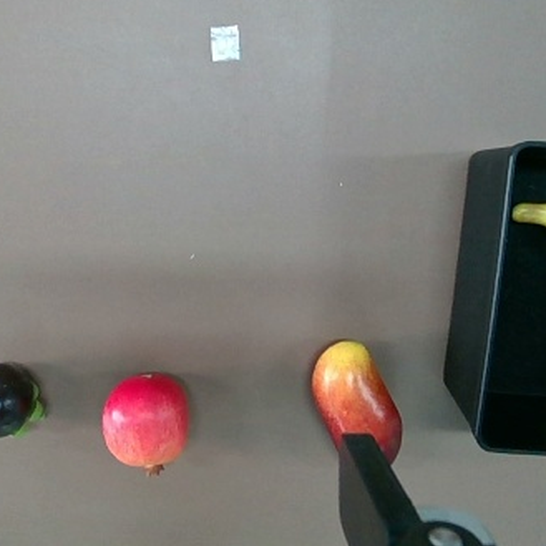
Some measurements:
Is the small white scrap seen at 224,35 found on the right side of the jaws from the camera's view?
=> yes
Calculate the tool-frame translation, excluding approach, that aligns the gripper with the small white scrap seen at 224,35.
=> You'd move 3.6 cm to the right and 17.6 cm up.
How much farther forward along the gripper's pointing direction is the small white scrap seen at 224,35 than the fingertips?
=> About 40.9 cm along the axis.
